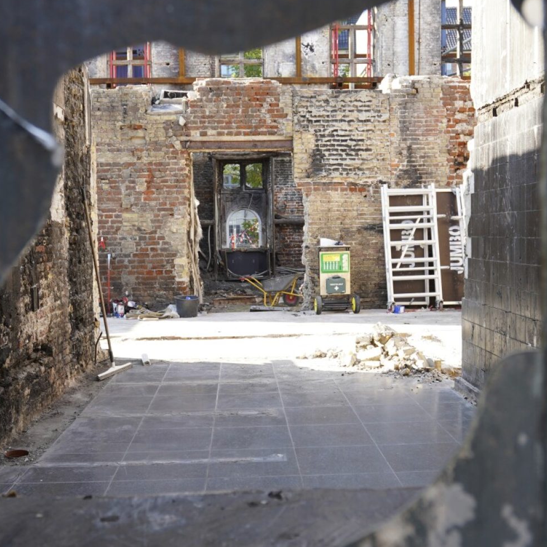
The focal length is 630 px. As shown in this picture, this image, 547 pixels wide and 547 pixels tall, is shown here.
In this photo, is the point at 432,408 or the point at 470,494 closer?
the point at 470,494

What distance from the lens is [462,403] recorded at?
492 centimetres

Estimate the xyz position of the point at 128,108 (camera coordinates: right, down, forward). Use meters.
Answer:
(-2.59, -2.94, 11.23)

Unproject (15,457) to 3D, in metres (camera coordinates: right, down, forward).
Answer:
(-1.58, 1.12, 3.86)

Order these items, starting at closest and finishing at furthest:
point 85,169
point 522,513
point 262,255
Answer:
point 522,513 < point 85,169 < point 262,255

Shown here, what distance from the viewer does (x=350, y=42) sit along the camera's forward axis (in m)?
18.6

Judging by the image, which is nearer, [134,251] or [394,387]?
[394,387]

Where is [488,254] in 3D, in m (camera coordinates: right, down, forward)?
(1.63, -0.14, 4.81)

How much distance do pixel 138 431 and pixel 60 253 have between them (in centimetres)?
199

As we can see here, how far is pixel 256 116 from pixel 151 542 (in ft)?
34.6

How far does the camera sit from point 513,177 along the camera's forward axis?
4291 mm

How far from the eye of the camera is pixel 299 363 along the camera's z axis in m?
6.59

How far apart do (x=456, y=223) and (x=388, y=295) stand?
1786 mm

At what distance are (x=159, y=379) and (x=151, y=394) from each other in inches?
21.6

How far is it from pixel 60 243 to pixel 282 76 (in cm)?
1332

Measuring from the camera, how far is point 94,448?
403cm

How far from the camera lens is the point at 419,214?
36.8 feet

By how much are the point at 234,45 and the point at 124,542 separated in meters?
0.89

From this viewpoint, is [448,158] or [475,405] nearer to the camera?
[475,405]

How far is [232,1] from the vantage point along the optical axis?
88 centimetres

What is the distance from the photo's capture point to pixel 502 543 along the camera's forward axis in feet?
2.66

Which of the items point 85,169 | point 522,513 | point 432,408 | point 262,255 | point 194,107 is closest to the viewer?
point 522,513

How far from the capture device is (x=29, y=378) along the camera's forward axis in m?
4.56
